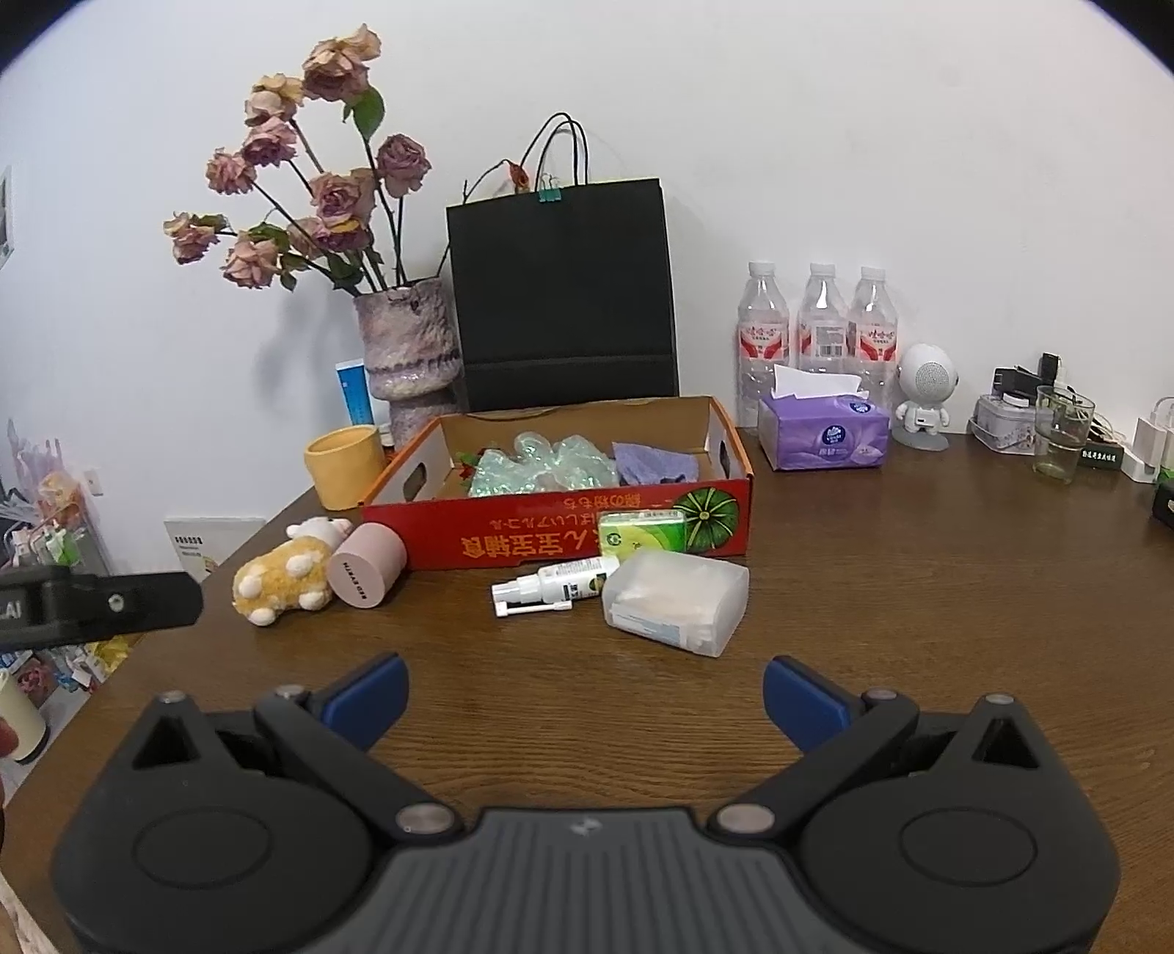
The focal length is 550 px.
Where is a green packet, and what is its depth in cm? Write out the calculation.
Pixel: (625, 531)
Opposite edges: (598, 537), (686, 532)
Apparent size = √((686 - 598)² + (537 - 532)²) = 88 px
True size ≈ 6.7 cm
Distance = focal length · true size / apparent size = 550 · 6.7 / 88 = 41.9 cm
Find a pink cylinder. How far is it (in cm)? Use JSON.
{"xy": [368, 561], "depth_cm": 40.4}
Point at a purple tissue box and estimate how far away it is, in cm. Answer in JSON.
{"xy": [800, 432], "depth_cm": 54.4}
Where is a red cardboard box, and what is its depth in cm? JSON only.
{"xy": [446, 528], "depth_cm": 44.1}
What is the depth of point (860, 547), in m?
0.427
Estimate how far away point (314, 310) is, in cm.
75.5
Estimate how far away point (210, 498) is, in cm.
101.8
